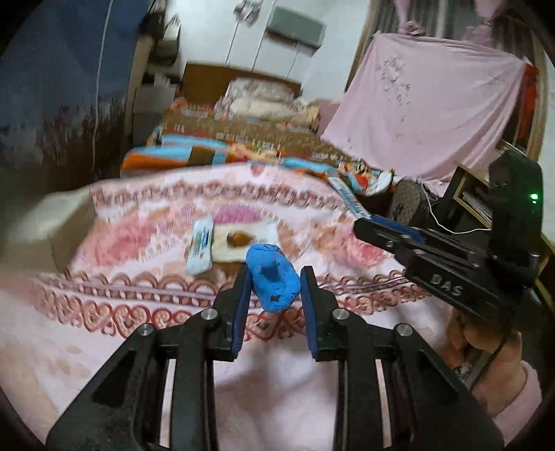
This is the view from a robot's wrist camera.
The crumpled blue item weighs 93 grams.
### Say which is more distant from the camera: the brown scrap at column 239, row 238 or pixel column 196, row 128. Reply in plain English.
Seen from the camera, of the brown scrap at column 239, row 238 and pixel column 196, row 128 the further one is pixel column 196, row 128.

### The white paper at column 222, row 248 is how far from the camera? Answer in millimetres. Reply in plain English.
Relative to the camera, the white paper at column 222, row 248 sits at a depth of 181 millimetres.

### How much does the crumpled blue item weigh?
It weighs 93 grams.

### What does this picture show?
A black gripper is around a crumpled blue item over a pink flowered cloth, with a bed in the background.

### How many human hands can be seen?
One human hand can be seen.

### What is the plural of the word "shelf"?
The plural of "shelf" is "shelves".

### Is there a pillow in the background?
Yes, there is.

